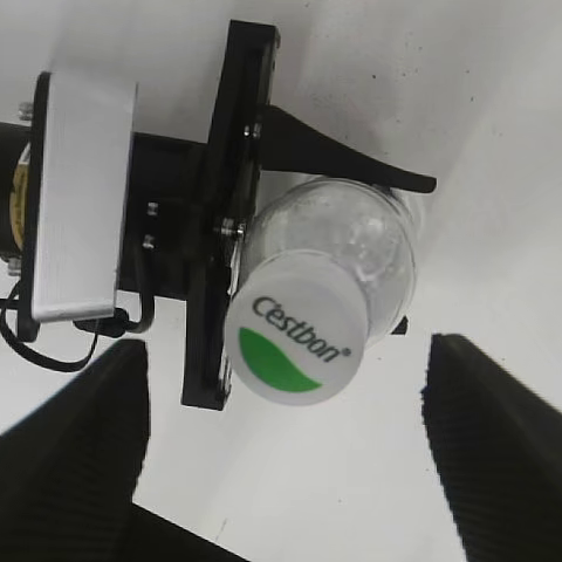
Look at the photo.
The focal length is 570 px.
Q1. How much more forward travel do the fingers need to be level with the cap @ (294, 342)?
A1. around 0.006 metres

